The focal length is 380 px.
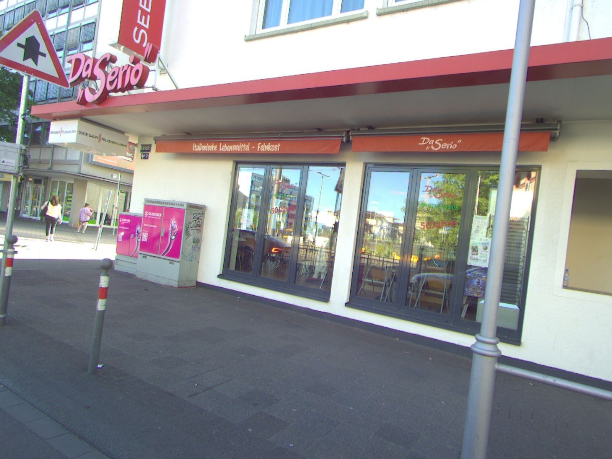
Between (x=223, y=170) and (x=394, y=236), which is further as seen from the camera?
(x=223, y=170)

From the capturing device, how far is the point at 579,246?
6289 millimetres

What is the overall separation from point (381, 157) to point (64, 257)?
31.0ft

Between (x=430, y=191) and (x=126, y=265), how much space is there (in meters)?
7.23

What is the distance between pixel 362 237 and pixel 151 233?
15.9ft

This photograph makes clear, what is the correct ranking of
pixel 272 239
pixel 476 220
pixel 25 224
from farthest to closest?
pixel 25 224
pixel 272 239
pixel 476 220

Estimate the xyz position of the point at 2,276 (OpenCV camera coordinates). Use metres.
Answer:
(-5.60, 0.85, 7.32)

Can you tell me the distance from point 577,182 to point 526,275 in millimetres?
1319

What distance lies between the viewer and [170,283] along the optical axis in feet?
26.4

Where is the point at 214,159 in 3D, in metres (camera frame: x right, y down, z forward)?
(-1.96, -1.45, 8.35)

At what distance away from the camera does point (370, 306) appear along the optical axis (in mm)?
6193

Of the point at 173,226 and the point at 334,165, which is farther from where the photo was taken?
the point at 173,226

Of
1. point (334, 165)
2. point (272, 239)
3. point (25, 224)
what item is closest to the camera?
point (334, 165)

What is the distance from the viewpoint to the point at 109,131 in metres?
9.41

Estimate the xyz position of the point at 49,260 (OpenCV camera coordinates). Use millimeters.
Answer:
(-6541, 770, 10051)

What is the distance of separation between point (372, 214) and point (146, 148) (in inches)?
234

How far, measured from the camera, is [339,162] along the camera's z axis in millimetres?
6661

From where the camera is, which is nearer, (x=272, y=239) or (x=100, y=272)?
(x=100, y=272)

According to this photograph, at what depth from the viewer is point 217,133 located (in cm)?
829

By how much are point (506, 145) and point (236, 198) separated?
6586 millimetres

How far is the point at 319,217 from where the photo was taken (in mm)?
18300

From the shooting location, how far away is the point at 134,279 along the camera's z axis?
8527 mm

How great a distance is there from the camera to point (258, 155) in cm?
769
